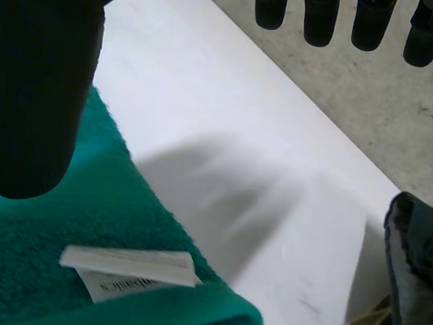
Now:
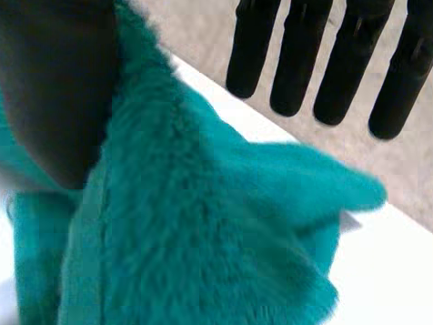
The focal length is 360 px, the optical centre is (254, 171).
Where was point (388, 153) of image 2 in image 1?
[350, 85]
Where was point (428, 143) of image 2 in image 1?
[388, 81]
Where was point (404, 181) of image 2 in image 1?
[360, 114]
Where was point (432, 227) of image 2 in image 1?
[376, 159]
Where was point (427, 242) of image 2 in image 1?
[363, 168]
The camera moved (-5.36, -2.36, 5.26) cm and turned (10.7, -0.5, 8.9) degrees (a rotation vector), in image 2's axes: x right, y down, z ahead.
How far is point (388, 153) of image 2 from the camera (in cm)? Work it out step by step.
In image 1: (350, 85)
Lens distortion: small
Without the rotation = (350, 85) rotated by (-10.7, 0.5, -8.9) degrees = (341, 140)
Shift in x = 341 − 388 = -47 px
Pixels from centre = 341 − 254 = 87 px
Depth = (focal length × move right − pixels from centre × move ahead) / shift = (360 × (-5.36) − 87 × 5.26) / (-47) = (-1929.6 − 457.62) / (-47) = -2387.22 / (-47) = 50.8 cm
